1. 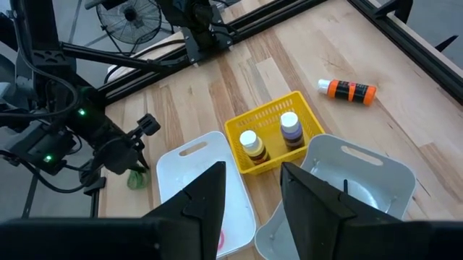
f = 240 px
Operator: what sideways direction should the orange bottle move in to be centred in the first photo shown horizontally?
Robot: left
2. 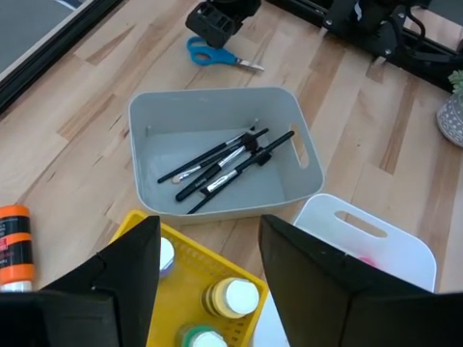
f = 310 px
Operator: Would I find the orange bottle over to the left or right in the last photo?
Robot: left
